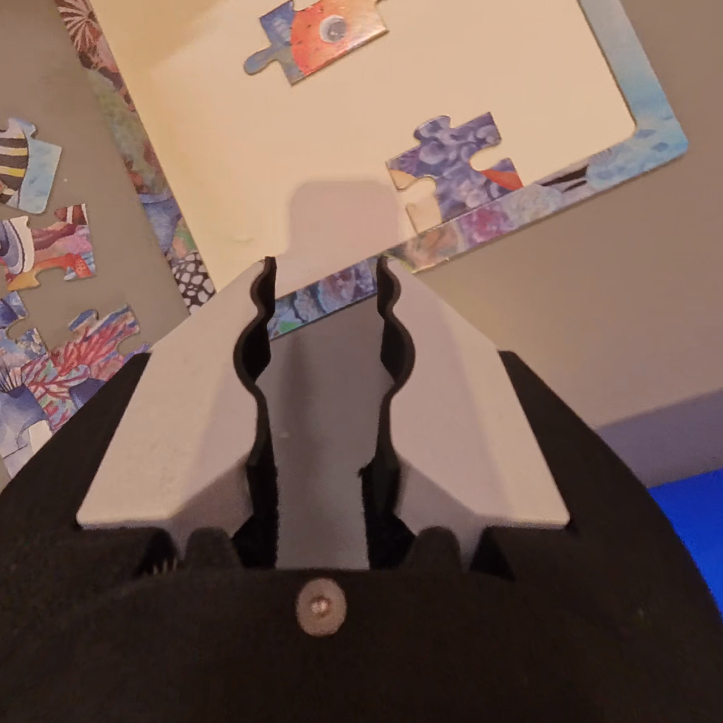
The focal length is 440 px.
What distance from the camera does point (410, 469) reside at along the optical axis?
0.07 metres

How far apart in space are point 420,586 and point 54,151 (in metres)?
0.23

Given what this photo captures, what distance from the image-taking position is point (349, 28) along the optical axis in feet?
0.56

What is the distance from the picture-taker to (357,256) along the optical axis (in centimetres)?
18.6

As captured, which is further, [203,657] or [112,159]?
[112,159]

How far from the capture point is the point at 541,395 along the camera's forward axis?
8.8 centimetres

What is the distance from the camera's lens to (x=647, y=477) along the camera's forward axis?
7.67 inches

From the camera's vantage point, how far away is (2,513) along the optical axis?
6.2 centimetres

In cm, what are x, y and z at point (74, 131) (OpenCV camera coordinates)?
(-13.5, -10.9, 18.3)

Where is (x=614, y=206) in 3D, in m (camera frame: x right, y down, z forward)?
(0.102, -0.064, 0.179)

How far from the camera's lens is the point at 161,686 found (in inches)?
1.83

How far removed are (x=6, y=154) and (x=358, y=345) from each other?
19.1cm

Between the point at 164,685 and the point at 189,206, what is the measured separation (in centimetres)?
18.3

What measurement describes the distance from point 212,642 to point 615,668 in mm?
42

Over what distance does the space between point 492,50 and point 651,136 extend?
0.236 feet

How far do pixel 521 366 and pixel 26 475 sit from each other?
9.0 cm

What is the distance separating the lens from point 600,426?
0.19m

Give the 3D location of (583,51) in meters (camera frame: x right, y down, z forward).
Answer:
(0.090, -0.126, 0.169)

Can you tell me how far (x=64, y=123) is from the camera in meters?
0.18
